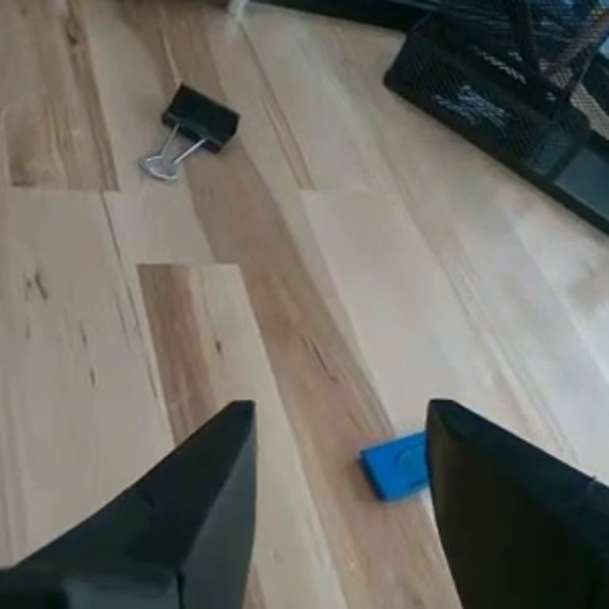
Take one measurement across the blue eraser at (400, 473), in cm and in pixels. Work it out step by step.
Real size ≈ 2.0 cm
Edge pixels: (390, 441), (407, 495)
Apparent size = √((407 - 390)² + (495 - 441)²) = 57 px
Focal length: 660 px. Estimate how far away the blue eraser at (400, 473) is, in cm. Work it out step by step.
Depth = focal length × real size / apparent size = 660 × 2.0 / 57 = 23.2 cm
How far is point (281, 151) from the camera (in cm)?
33.7
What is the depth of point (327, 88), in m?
0.390
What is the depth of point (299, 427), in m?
0.243
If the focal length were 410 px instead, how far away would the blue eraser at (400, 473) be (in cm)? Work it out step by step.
Depth = focal length × real size / apparent size = 410 × 2.0 / 57 = 14.4 cm
